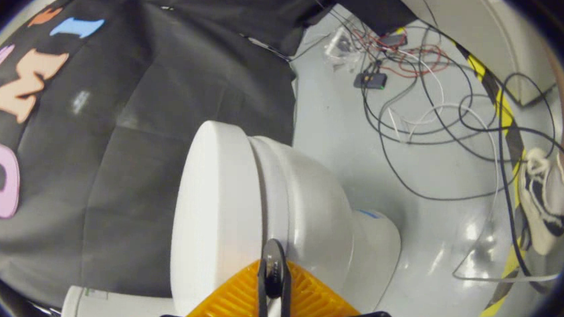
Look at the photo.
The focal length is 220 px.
> closest to cam between pixel <144, 315> and the black cloth wall at <122, 130>? Use a full sentence.
Looking at pixel <144, 315> and the black cloth wall at <122, 130>, what sits nearer the lens is pixel <144, 315>.
> closest to cam between pixel <404, 51> and the pale floor at <329, 110>? Use a full sentence.
Looking at pixel <404, 51> and the pale floor at <329, 110>, what sits nearer the lens is pixel <404, 51>.
> closest to cam between pixel <154, 277> and pixel <171, 68>? Use a full sentence.
Looking at pixel <154, 277> and pixel <171, 68>, what sits nearer the lens is pixel <154, 277>.
> closest to cam between pixel <366, 120> and pixel <460, 194>? Use a full sentence.
Looking at pixel <366, 120> and pixel <460, 194>, what sits nearer the lens is pixel <460, 194>.
